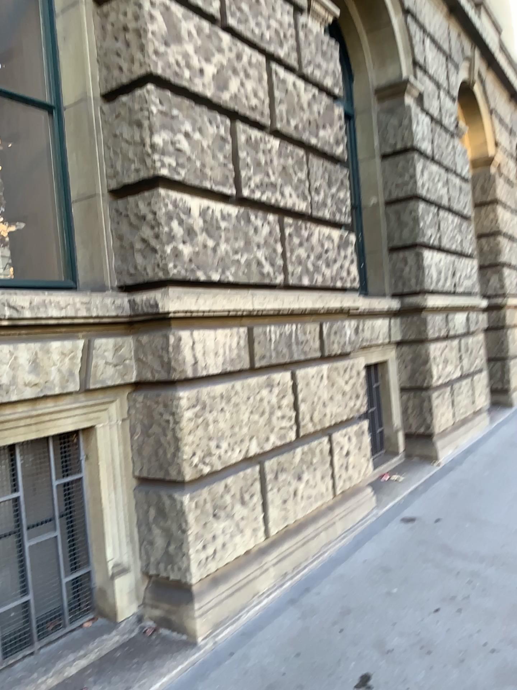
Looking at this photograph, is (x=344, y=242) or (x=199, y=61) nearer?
(x=199, y=61)

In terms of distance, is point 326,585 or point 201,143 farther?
point 326,585

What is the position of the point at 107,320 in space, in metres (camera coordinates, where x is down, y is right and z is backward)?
(-0.08, -0.73, -2.80)

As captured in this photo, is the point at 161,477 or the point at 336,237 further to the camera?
the point at 336,237

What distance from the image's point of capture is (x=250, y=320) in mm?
3367

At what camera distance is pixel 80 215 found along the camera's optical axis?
3086 mm

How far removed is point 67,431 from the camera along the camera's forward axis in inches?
114

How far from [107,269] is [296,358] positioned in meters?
1.39

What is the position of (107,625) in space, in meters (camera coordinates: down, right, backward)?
(1.48, -0.77, -2.93)

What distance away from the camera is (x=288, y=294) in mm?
3721

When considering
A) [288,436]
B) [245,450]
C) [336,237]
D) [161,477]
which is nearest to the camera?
[161,477]

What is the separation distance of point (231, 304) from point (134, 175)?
864 millimetres

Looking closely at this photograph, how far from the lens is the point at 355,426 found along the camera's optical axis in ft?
14.5

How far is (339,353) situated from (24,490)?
2447 millimetres

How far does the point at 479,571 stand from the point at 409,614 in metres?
0.68

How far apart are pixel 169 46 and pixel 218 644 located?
304 cm

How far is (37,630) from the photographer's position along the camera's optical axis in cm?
267

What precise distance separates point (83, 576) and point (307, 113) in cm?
334

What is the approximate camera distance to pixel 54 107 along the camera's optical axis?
10.3 feet

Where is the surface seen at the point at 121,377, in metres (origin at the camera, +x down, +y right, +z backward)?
(0.20, -0.69, -2.87)

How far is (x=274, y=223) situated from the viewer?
366 cm

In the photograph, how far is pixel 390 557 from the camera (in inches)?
144

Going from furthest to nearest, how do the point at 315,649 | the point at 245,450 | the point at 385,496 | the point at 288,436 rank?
1. the point at 385,496
2. the point at 288,436
3. the point at 245,450
4. the point at 315,649
